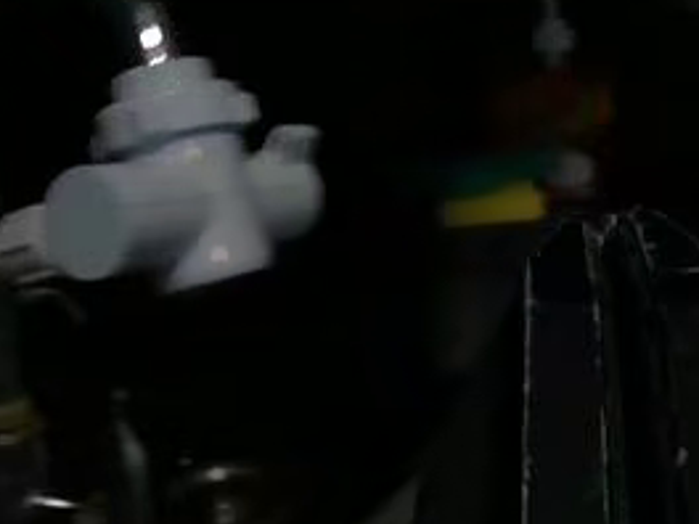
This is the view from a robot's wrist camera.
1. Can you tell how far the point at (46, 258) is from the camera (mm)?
303
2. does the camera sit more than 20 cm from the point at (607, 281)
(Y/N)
N
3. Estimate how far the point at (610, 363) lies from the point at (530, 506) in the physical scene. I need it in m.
0.017
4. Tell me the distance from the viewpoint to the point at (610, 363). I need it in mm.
84
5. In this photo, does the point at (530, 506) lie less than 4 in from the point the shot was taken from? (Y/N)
Y
